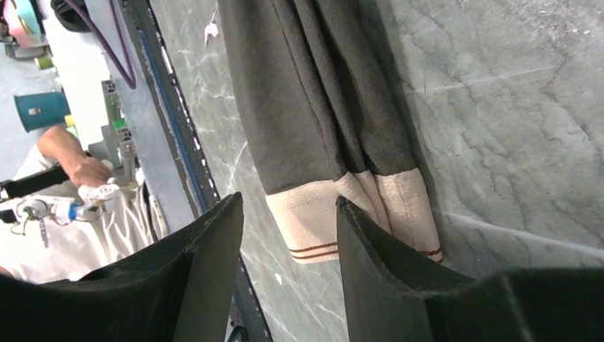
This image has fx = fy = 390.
Query: Give me the depth of the surface at [72, 45].
Result: 263.0 centimeters
Query: What's the distance to the surface at [356, 179] from the camera position?
Result: 13.4 centimeters
Query: What's the camera depth reading for the surface at [273, 27]?
Result: 14.4 centimeters
Query: What's the range from the camera to the surface at [541, 106]?
Result: 8.8 centimeters
